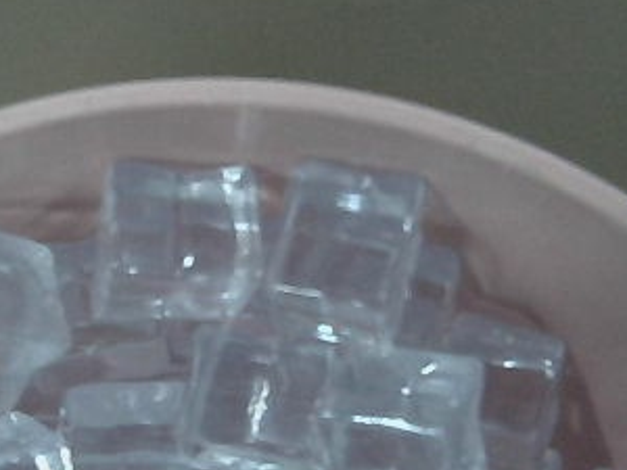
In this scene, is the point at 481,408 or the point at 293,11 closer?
the point at 481,408

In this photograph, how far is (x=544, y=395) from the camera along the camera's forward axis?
17.1cm

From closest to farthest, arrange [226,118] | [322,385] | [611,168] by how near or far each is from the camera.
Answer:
[226,118], [322,385], [611,168]

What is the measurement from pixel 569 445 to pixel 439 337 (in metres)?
0.040

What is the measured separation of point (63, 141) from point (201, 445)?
5.8cm

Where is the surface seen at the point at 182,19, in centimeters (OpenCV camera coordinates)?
(-3.1, -5.0, 22.8)

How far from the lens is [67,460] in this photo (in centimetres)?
16.1

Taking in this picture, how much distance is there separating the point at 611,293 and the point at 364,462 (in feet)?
0.152

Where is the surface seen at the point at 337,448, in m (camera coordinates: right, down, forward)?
(0.004, 0.035, 0.157)

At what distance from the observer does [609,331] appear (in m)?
0.157

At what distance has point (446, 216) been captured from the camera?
0.152 m

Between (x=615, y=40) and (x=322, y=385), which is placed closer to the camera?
(x=322, y=385)

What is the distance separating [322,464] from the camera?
0.157 m

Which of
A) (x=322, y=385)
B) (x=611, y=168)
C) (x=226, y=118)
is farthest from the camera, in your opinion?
(x=611, y=168)

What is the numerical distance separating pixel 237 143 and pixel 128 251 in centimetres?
2.5

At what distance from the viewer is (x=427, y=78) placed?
227 mm

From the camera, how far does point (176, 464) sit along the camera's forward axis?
0.161 meters

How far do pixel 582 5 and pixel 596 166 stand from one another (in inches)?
1.43

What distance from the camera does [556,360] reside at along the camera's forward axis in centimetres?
17.1

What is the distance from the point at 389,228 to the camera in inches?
5.78

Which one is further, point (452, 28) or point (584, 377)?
point (452, 28)

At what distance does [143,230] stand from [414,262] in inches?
1.67

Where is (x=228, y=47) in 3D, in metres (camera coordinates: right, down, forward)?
(-0.020, -0.044, 0.228)
